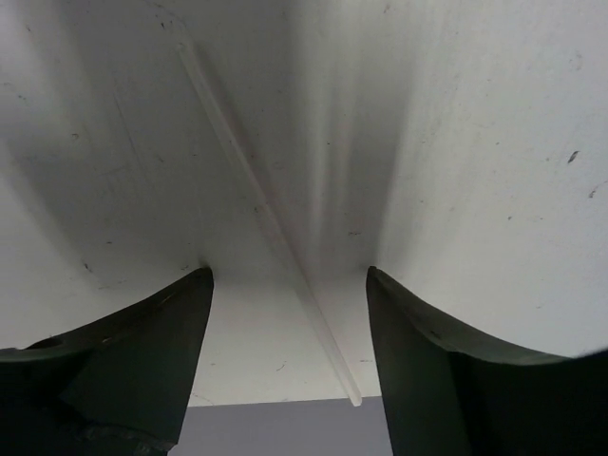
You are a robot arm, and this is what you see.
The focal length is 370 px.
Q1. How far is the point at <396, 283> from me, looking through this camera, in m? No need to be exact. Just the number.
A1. 0.12

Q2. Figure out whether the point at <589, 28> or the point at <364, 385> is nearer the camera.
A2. point at <589, 28>

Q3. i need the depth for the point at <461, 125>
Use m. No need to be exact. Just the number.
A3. 0.10

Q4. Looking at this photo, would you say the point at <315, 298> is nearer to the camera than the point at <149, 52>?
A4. No

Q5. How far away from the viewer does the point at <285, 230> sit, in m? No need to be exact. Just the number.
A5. 0.13

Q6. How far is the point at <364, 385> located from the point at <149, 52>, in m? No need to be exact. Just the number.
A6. 0.22

